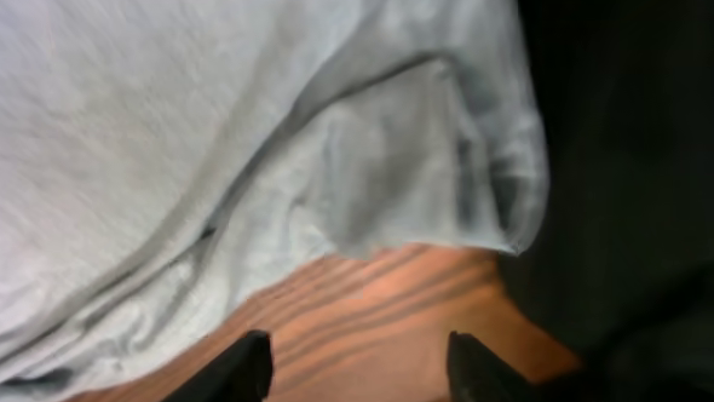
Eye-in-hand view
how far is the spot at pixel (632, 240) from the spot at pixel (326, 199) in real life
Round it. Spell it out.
five inches
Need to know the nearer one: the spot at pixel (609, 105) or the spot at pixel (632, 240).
the spot at pixel (609, 105)
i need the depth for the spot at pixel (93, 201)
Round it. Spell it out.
six inches
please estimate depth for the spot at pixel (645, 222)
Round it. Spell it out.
six inches
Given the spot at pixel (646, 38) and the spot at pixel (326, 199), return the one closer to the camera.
the spot at pixel (646, 38)
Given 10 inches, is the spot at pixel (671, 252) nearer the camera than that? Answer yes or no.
yes
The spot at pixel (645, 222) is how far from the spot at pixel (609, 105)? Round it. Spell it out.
two inches
